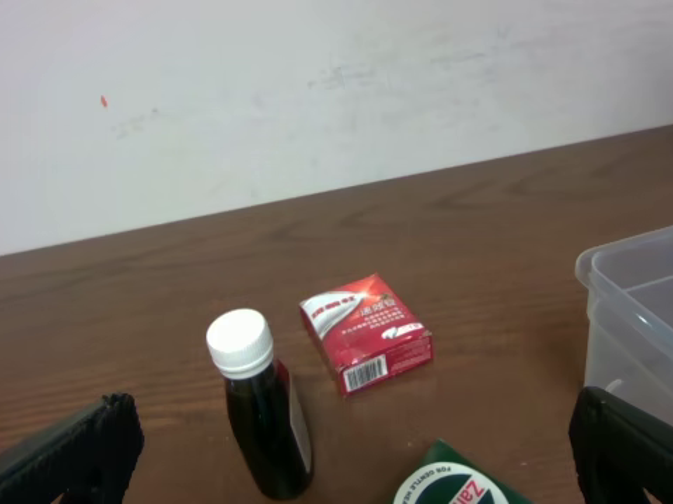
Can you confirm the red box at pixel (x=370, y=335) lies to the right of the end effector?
yes
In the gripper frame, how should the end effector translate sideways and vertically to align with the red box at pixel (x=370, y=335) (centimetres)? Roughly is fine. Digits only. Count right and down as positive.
(2, 12)
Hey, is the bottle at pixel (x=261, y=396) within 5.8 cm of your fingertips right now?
no
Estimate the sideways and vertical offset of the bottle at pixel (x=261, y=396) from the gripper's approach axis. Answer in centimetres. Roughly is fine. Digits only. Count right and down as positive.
(-4, 9)
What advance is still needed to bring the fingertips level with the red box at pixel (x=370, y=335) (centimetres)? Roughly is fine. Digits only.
19
